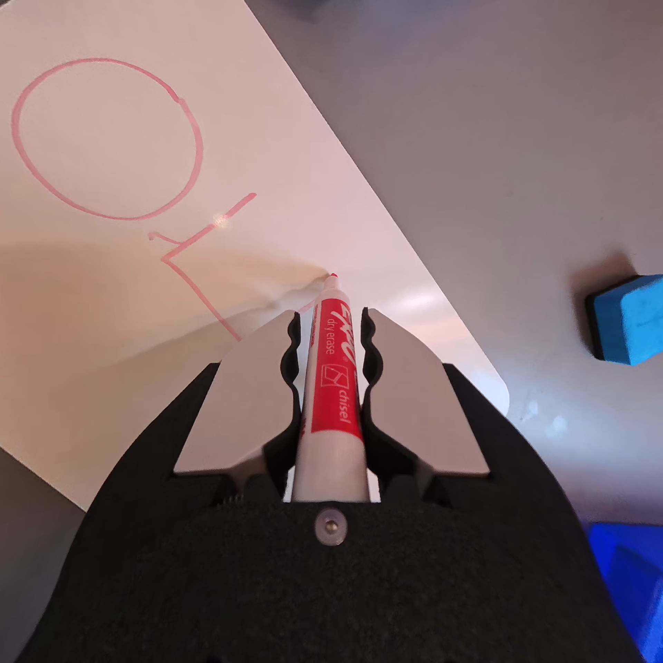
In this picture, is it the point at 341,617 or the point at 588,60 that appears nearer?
the point at 341,617

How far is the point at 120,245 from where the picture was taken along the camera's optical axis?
13.7cm

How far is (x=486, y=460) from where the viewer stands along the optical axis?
0.210 feet

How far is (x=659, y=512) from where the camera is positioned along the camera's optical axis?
0.23 meters

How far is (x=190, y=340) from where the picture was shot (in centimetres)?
14.8

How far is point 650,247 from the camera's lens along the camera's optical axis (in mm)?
196

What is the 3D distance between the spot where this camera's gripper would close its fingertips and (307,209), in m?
0.06

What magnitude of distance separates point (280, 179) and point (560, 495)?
16.3 cm

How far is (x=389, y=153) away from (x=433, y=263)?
67 mm

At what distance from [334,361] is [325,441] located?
2.8cm

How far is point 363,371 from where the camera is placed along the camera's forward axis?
0.11 metres

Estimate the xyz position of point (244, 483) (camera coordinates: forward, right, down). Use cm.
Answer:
(6.4, -2.0, 3.5)

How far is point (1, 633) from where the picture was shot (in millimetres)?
149

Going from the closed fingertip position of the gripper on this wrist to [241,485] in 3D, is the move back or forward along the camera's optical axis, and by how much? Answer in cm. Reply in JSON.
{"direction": "back", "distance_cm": 8.0}

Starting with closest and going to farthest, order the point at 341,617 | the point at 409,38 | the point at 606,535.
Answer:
the point at 341,617 < the point at 409,38 < the point at 606,535

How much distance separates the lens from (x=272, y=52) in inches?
5.46

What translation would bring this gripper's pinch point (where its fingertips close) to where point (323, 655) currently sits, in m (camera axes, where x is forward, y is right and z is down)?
(-0.107, -0.001, 0.051)

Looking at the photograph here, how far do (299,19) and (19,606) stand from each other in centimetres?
34.0

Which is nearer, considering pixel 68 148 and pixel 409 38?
pixel 68 148

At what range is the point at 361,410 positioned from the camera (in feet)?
0.26

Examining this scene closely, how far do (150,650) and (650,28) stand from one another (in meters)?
0.35

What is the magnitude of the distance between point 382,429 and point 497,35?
0.23 meters

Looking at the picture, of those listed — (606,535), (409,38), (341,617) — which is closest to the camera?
(341,617)

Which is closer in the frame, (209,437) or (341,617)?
(341,617)

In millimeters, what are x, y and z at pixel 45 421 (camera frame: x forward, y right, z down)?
(140, -144, 45)

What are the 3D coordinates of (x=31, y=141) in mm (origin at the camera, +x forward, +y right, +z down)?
(125, -135, -86)

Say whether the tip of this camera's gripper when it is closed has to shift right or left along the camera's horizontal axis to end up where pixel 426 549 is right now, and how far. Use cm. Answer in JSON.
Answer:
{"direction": "right", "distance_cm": 1.6}
